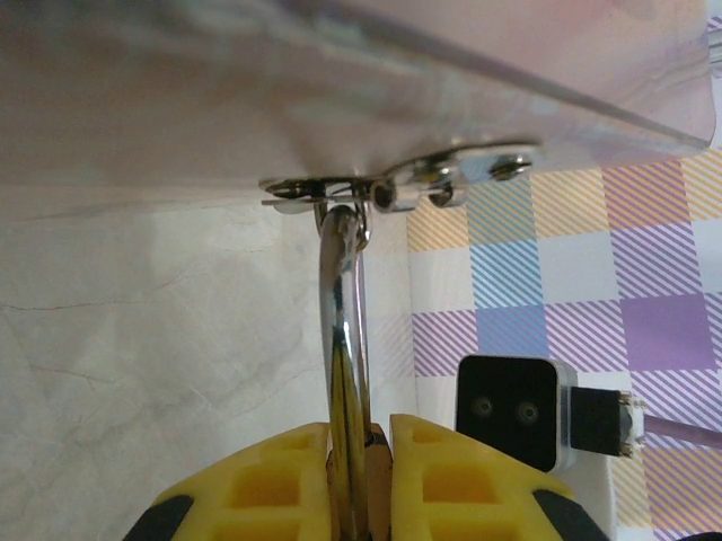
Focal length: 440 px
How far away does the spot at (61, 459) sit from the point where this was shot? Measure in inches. 4.8 inches
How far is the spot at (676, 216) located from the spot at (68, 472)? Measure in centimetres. 64.2 centimetres
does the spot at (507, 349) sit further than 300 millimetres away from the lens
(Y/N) Y
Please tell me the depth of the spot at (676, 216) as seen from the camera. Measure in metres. 0.537 metres
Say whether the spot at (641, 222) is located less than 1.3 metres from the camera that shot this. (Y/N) Y
